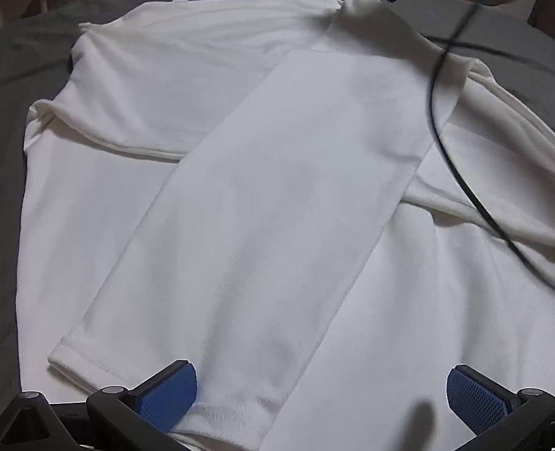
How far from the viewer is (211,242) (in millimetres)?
187

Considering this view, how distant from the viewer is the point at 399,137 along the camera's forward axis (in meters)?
0.257

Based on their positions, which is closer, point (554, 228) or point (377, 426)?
point (377, 426)

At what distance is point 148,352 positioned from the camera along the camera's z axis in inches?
5.93

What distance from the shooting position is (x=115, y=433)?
7.3 cm

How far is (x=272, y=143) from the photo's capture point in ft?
0.787

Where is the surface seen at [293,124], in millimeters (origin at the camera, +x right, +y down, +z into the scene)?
(10, -68, 256)

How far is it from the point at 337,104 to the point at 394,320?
173 millimetres

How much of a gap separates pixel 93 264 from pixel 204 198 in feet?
0.220

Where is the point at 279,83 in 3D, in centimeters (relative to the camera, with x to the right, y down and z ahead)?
(0.0, -11.0, 28.9)

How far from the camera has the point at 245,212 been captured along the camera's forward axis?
0.663ft

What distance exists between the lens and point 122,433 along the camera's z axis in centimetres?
7.2

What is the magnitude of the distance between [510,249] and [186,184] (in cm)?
19.1

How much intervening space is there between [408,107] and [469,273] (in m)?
0.157

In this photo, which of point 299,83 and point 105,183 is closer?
point 105,183

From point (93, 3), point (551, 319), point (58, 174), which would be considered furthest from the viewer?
point (93, 3)

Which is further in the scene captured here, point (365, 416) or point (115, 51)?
point (115, 51)

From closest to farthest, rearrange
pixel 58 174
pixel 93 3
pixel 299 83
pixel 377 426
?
pixel 377 426 → pixel 58 174 → pixel 299 83 → pixel 93 3

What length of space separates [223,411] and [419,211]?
0.151 meters

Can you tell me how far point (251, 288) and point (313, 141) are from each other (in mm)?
115

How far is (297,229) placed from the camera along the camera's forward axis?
19.8 centimetres

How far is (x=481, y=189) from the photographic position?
0.771 ft

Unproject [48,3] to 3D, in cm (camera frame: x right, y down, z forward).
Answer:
(-90.9, -89.2, 114.2)
